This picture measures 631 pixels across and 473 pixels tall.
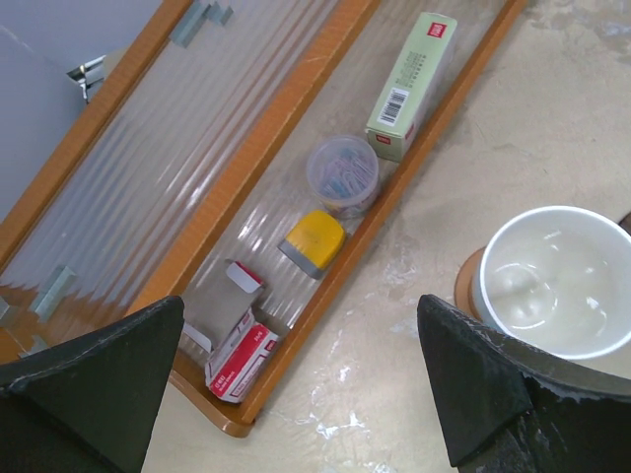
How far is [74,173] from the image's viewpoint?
256 millimetres

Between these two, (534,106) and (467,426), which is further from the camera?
(534,106)

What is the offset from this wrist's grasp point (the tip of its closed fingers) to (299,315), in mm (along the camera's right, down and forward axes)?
(-11, 44, 199)

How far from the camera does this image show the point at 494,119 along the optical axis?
1.135ft

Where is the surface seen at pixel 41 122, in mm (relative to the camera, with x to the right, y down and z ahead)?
(-347, -146, 472)

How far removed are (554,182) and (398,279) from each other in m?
0.153

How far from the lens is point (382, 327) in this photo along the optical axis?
329mm

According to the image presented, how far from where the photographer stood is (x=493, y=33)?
1.115 feet

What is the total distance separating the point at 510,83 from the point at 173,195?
1.025 ft

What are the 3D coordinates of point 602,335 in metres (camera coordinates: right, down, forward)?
(0.152, 0.052, 0.204)

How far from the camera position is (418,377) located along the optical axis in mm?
311

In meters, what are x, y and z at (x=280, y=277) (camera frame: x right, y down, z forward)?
(-0.037, 0.035, 0.361)

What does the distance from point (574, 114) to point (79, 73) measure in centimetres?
61.6

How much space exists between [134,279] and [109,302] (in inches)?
0.81

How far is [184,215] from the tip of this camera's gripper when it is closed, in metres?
0.114

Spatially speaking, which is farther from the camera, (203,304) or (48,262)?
(203,304)

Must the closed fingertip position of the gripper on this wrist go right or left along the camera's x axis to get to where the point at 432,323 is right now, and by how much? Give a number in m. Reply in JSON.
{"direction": "right", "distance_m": 0.046}

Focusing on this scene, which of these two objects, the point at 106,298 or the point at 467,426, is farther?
the point at 106,298

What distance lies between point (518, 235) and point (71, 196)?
287 millimetres

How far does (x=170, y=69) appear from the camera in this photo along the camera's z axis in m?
0.257

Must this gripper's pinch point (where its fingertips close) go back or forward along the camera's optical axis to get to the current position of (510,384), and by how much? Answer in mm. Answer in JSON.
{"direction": "back", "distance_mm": 70}

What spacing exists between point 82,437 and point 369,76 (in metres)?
0.387

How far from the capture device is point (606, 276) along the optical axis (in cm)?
21.9

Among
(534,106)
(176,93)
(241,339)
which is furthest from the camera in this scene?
(534,106)

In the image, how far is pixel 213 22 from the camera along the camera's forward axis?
0.837 feet

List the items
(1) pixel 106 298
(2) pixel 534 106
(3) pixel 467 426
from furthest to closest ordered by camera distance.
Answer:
(2) pixel 534 106, (1) pixel 106 298, (3) pixel 467 426

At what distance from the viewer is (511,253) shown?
10.58 inches
